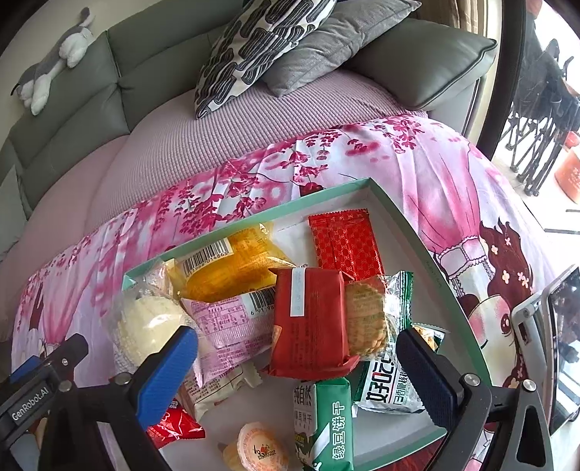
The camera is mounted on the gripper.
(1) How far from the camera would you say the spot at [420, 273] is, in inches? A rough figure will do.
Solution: Roughly 7 inches from the viewpoint.
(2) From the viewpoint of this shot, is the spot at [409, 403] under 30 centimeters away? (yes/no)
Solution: Yes
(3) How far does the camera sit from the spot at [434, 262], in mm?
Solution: It's about 162 millimeters away.
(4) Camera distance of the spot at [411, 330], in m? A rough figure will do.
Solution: It's 0.09 meters away.
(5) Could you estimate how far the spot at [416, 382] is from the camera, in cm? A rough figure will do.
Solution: It's 7 centimeters away.
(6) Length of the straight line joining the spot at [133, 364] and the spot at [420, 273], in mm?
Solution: Around 228 millimeters.
